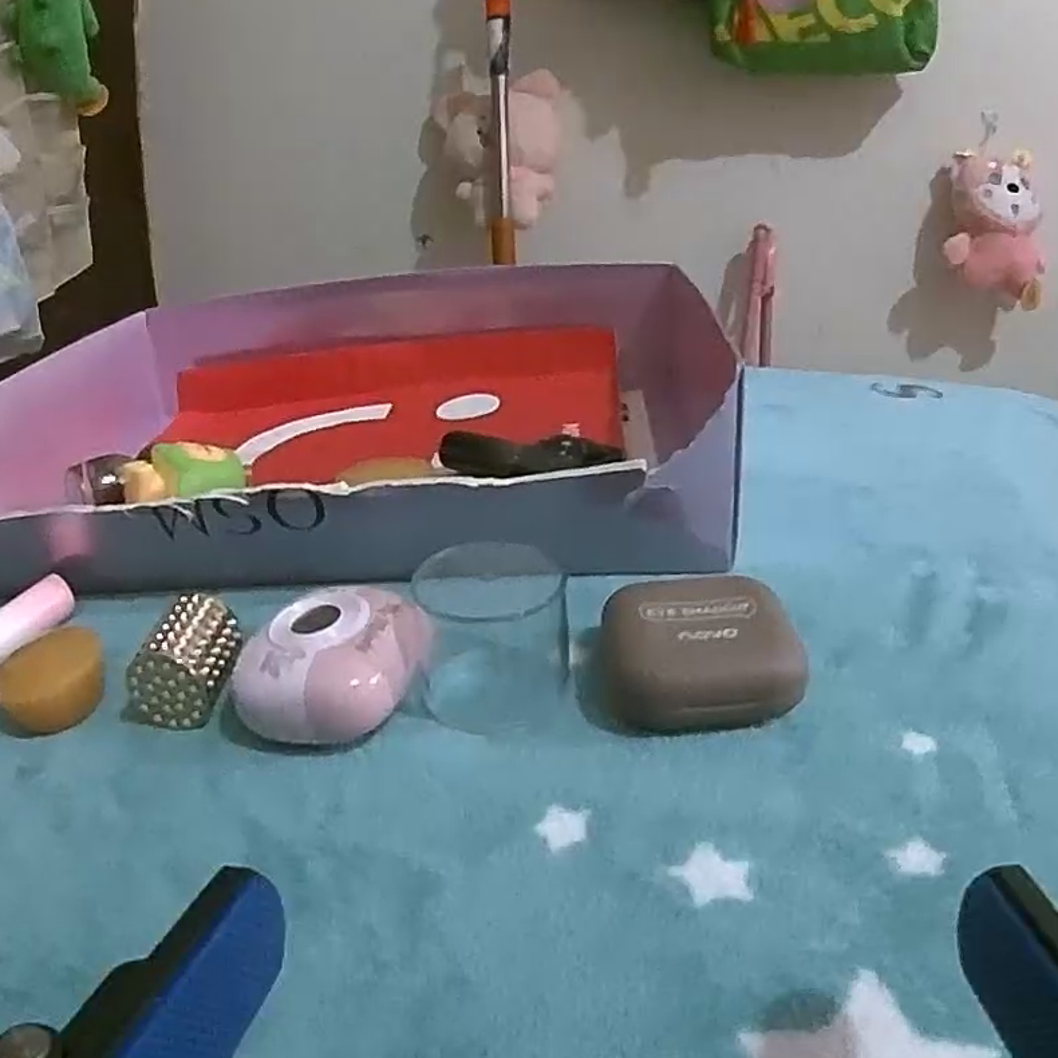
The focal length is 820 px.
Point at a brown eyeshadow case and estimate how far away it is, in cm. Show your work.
Location: (702, 655)
Edge pixels: (594, 662), (804, 647)
Apparent size = sqrt((804 - 594)**2 + (662 - 647)**2) = 211 px
True size ~ 5.2 cm
Depth = focal length * true size / apparent size = 820 * 5.2 / 211 = 20.2 cm
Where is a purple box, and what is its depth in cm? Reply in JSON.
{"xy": [698, 512], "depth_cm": 24.8}
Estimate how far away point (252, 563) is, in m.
0.25
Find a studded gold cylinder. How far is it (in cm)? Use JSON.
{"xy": [186, 662], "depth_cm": 19.1}
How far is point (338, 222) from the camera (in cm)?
118.2
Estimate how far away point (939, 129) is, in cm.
102.6
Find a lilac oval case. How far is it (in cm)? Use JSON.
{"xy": [328, 662], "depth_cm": 18.5}
